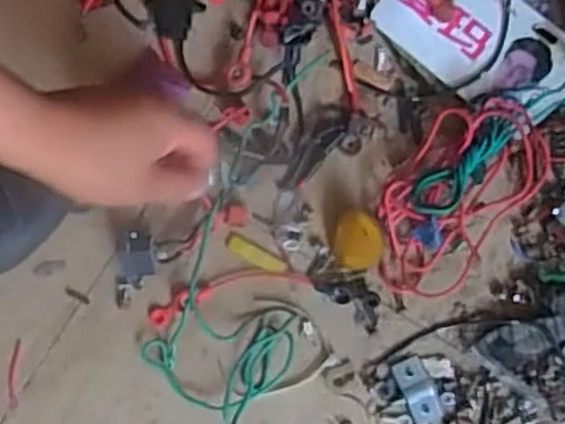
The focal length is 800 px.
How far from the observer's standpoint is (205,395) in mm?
566

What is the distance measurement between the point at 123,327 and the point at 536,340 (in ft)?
0.96

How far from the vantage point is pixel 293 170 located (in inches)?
23.50

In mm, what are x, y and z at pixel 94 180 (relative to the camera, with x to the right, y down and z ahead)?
(-107, -18, 460)

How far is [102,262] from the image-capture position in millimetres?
589

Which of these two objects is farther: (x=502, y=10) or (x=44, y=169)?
(x=502, y=10)

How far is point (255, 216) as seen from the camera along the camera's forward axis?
0.59m

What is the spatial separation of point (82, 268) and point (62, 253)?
0.02 meters

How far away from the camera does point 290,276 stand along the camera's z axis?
583mm

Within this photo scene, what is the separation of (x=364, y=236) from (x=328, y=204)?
40mm

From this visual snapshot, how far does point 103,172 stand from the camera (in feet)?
1.51

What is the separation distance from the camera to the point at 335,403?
1.849 feet

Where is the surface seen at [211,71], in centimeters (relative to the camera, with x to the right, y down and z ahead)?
(-5.5, -10.8, 61.9)

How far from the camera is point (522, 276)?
1.886 ft

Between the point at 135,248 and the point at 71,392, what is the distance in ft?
0.36

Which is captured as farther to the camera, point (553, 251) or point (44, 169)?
point (553, 251)

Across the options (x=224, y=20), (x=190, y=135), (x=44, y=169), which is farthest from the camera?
(x=224, y=20)

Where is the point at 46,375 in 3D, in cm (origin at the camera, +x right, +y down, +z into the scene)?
(-16.7, 11.6, 57.4)

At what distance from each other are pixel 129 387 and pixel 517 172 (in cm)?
32.4

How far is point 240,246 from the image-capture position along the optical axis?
58.7cm

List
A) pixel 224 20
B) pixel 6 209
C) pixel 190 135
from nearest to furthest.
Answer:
pixel 190 135 → pixel 6 209 → pixel 224 20

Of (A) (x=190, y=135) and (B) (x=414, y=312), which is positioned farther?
(B) (x=414, y=312)
